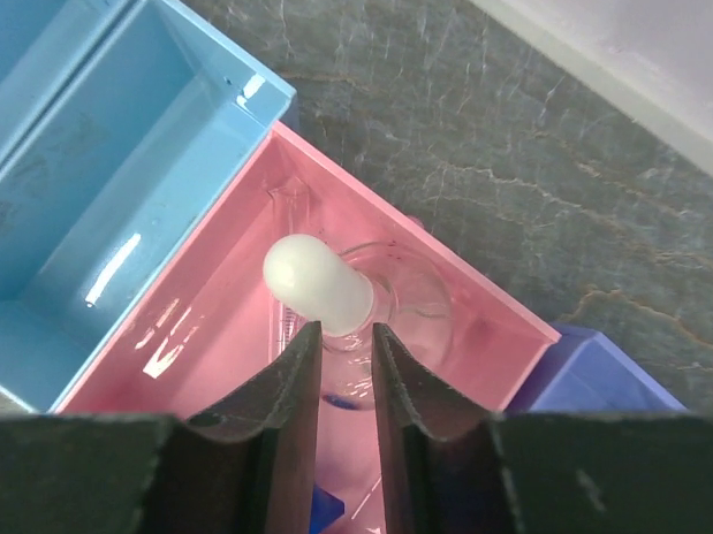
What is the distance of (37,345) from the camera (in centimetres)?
21.3

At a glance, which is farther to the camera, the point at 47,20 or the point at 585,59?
the point at 585,59

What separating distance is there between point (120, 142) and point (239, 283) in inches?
3.72

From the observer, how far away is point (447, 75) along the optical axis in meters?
0.268

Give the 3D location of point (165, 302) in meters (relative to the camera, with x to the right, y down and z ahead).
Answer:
(-0.083, 0.015, 0.193)

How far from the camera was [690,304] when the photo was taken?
0.275 m

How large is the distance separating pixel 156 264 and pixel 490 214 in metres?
0.193

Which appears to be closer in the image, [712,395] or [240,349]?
[240,349]

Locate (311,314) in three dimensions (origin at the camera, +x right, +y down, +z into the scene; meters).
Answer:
(-0.017, 0.019, 0.174)

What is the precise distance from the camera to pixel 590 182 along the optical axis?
10.74 inches

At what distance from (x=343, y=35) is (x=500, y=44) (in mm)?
95

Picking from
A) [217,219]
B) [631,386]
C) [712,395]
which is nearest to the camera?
[217,219]

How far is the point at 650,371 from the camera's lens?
0.272 metres

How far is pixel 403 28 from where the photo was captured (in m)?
0.267

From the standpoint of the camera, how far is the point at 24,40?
23.7cm

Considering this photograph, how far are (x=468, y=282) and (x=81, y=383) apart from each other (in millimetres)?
163

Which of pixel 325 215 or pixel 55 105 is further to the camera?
pixel 325 215

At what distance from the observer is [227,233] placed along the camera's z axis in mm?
211

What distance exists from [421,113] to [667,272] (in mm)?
179

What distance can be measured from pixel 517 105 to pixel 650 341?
16.4 cm

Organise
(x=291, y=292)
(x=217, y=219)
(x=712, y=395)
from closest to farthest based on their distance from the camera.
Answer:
(x=291, y=292)
(x=217, y=219)
(x=712, y=395)

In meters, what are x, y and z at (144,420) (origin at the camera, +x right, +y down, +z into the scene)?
(-0.016, 0.012, 0.034)

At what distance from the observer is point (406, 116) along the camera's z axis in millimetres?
265
